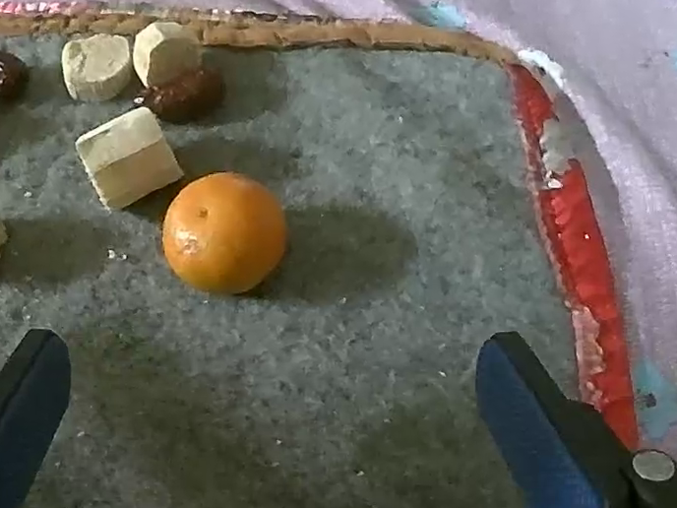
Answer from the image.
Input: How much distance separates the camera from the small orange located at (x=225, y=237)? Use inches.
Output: 6 inches
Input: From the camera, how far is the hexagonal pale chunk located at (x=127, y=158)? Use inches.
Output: 7 inches
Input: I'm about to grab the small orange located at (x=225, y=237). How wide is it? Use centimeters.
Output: 3 centimeters
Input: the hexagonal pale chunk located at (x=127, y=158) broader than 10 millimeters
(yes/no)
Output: Yes
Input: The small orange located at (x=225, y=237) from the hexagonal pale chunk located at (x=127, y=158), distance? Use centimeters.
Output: 4 centimeters
